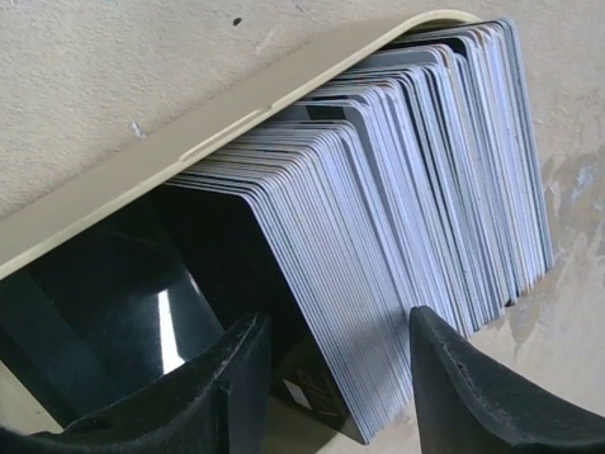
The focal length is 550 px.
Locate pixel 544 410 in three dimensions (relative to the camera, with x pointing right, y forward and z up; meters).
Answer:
(0.034, 0.074, -0.026)

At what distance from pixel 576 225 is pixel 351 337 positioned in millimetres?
197

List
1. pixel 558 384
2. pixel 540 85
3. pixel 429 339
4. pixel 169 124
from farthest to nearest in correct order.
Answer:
pixel 558 384
pixel 540 85
pixel 169 124
pixel 429 339

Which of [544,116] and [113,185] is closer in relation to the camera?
[113,185]

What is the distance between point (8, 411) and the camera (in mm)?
159

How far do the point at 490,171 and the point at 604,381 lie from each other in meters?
0.262

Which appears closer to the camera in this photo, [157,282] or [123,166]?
[123,166]

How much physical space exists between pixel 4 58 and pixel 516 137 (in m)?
0.137

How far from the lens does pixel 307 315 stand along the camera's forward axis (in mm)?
132

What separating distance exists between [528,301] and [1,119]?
242mm

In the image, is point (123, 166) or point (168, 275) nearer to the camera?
point (123, 166)

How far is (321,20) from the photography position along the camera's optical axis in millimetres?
181

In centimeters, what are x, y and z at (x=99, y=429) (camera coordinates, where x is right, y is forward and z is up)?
(-2.6, 7.1, -2.6)

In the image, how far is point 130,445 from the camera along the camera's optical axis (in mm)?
53

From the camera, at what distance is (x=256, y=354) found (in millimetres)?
120

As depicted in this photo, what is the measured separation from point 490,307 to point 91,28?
136 millimetres

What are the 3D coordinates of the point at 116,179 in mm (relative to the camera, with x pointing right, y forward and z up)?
(-44, 135, 11)

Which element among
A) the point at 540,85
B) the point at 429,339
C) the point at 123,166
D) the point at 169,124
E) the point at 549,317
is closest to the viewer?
the point at 429,339

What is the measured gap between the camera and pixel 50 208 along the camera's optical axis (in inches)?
5.40

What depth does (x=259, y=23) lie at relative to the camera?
17.1 cm

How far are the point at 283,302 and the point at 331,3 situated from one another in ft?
0.335

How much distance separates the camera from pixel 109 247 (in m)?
0.164

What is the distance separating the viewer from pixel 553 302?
288 mm
